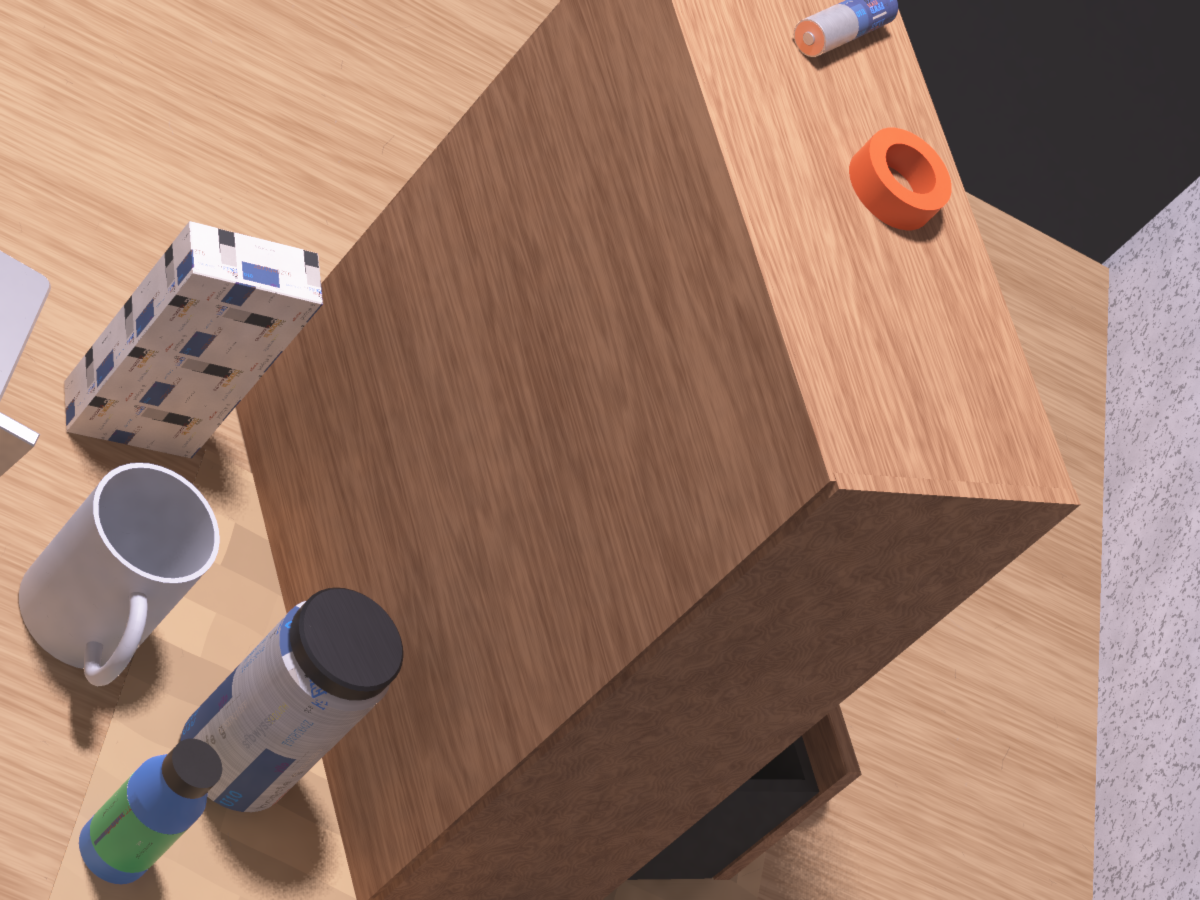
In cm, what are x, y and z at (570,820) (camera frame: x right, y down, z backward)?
(-1.7, 21.0, -200.4)

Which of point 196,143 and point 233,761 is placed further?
point 196,143

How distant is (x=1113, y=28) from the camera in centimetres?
407.0

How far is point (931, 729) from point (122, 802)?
2.174 feet

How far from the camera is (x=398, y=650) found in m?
1.97

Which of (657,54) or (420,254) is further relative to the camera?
(420,254)

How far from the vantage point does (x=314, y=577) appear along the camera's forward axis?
6.935ft

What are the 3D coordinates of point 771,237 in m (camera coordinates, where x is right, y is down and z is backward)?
(0.087, -0.108, -1.789)

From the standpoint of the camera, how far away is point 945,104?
3823 millimetres

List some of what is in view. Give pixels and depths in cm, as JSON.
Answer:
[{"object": "bottle", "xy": [149, 812], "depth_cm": 191.6}, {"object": "battery", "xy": [842, 24], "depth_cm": 188.0}]

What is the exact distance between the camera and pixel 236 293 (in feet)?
6.64

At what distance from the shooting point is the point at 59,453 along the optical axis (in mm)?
2113

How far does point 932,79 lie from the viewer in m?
3.83

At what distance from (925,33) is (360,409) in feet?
6.26

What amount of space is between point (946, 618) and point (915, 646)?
4.4 cm

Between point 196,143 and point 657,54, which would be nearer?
point 657,54

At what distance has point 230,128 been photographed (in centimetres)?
233.2

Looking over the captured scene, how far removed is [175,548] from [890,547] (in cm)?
46.5
